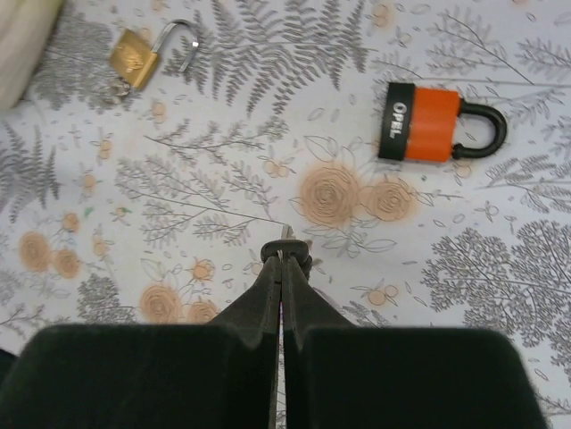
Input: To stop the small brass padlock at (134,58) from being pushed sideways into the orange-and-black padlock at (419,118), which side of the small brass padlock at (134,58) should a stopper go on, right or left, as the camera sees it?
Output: Right.
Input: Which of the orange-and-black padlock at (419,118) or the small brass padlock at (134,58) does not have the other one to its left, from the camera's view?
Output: The small brass padlock.
